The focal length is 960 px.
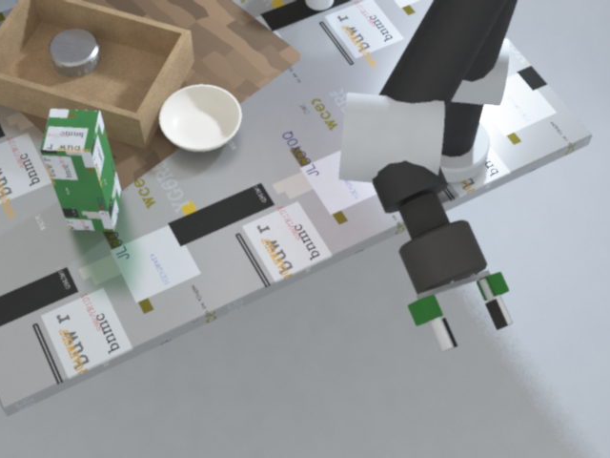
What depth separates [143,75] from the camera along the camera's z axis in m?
1.632

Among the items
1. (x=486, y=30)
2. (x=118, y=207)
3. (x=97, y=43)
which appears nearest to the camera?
(x=486, y=30)

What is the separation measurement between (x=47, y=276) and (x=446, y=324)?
695 millimetres

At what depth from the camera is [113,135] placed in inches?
61.12

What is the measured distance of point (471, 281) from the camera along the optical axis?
102.7cm

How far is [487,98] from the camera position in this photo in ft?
4.489

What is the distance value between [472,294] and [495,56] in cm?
89.8

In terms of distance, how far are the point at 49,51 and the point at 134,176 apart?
0.285 metres

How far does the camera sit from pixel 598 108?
2.397 meters

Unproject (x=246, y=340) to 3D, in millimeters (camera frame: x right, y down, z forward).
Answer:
(-125, 237, 2049)

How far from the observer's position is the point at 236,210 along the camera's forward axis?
1494 mm

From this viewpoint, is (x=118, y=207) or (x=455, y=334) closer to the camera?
(x=118, y=207)

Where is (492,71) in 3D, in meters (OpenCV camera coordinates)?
(0.261, -0.220, 1.343)

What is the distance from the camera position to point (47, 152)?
1302 mm

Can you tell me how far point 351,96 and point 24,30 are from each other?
2.768 ft

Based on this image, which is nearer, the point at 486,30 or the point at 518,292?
the point at 486,30

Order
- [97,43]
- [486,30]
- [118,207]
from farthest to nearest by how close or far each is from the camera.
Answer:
[97,43]
[118,207]
[486,30]

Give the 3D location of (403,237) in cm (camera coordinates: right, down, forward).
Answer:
(22.5, 1.8, 219.1)

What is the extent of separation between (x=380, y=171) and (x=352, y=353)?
107.1 centimetres

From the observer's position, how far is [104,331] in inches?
54.36

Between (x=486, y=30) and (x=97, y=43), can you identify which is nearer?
(x=486, y=30)

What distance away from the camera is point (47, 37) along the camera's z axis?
167.5 cm

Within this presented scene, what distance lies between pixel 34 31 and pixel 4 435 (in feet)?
2.667
